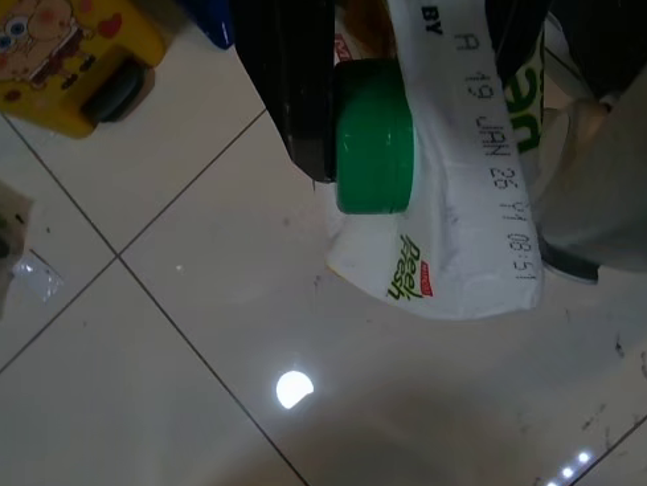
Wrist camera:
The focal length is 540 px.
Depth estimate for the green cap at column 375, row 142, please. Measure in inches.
Approx. 3.2 inches

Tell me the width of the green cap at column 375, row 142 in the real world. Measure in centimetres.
Approx. 1.2 centimetres

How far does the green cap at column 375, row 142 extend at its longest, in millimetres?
Approx. 25 millimetres

